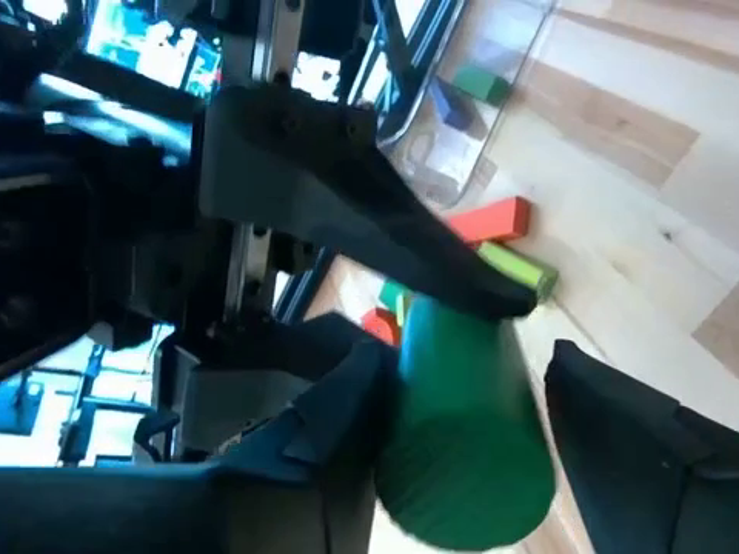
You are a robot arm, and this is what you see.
### The spot at pixel 401,331 or the spot at pixel 120,188, which one's closer? Return JSON.
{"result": "spot at pixel 120,188"}

### How far does the spot at pixel 120,188 sit from the spot at pixel 555,130? Answer in meters. Return JSON.
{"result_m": 0.326}

### The spot at pixel 447,219 is how far from the camera? Answer in meters. Return JSON.
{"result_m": 0.469}

### camera to the spot at pixel 102,382 distance pls
Answer in meters. Return JSON.
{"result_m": 3.775}

### Depth check: which is nearer the camera, the spot at pixel 296,525 or the spot at pixel 555,130? Return JSON.
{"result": "spot at pixel 296,525"}

### What is the depth value of the spot at pixel 60,226? Answer in meters. Return JSON.
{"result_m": 0.128}

